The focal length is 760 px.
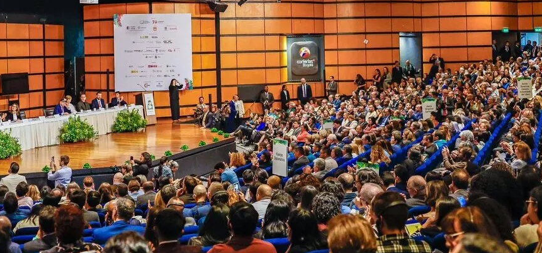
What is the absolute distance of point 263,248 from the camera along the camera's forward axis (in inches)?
148

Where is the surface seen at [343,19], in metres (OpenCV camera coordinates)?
(2.14, -3.16, 22.39)

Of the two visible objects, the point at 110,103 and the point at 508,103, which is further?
the point at 110,103

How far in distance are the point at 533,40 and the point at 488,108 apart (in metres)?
11.6

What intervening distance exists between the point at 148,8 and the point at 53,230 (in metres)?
15.7

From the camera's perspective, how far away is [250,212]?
381cm

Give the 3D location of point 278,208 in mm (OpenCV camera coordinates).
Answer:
(47, 505, 4658)

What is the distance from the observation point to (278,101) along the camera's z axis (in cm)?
2154

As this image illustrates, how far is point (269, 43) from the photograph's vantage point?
21562 mm

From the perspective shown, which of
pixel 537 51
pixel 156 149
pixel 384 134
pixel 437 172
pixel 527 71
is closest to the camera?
pixel 437 172

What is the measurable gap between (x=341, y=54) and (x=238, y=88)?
3385mm

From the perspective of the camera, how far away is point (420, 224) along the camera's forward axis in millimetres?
4562

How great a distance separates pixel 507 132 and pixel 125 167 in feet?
18.4

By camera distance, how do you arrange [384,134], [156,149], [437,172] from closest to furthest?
[437,172] → [384,134] → [156,149]

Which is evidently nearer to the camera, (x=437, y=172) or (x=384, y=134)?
(x=437, y=172)

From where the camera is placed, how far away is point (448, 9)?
891 inches

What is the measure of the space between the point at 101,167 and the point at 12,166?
2431 millimetres

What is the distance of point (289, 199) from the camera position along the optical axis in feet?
17.3

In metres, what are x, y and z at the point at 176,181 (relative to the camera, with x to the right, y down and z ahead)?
(-1.12, 0.65, 8.94)

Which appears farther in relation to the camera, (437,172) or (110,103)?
(110,103)

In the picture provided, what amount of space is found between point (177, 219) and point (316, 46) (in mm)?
18794

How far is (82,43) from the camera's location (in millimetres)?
20169

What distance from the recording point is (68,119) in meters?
15.3
